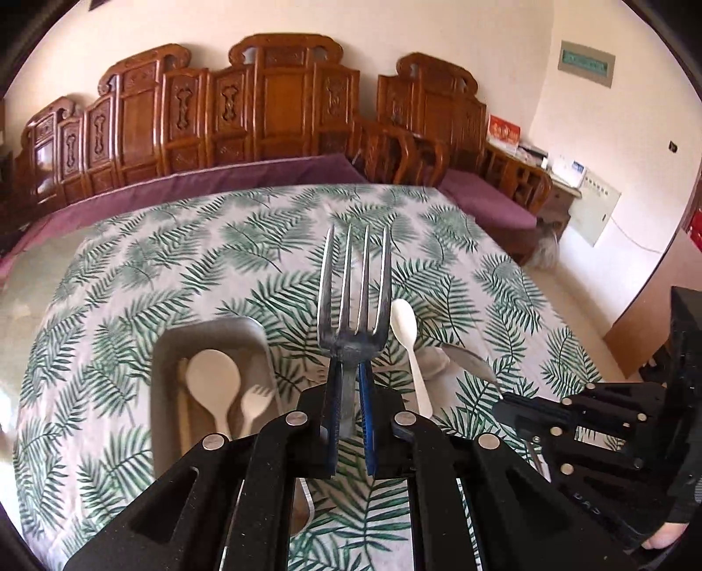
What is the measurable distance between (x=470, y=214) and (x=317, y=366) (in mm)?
862

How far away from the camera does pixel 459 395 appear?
0.937ft

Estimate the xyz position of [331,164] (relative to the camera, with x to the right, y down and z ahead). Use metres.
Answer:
(-0.080, -0.578, 1.055)

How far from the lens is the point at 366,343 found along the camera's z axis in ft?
0.39

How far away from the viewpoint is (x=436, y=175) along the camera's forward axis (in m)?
0.79

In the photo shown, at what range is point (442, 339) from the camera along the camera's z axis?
1.123 feet

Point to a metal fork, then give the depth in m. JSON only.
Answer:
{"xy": [355, 345], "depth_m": 0.117}

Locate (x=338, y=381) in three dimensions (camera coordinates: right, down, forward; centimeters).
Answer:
(-0.5, 3.3, 10.5)

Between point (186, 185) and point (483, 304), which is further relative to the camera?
point (186, 185)

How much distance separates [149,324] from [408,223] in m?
0.51

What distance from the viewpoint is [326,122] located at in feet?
3.48

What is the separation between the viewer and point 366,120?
104.5cm

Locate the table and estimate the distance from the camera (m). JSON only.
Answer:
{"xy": [131, 245], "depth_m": 0.396}

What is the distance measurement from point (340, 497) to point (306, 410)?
6.88 inches

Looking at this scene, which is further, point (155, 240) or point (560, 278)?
point (560, 278)

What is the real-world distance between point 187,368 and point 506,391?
1.271ft

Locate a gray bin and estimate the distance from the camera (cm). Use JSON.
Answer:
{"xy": [164, 359], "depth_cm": 22.6}

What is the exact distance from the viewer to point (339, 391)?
0.10 meters

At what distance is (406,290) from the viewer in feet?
1.30
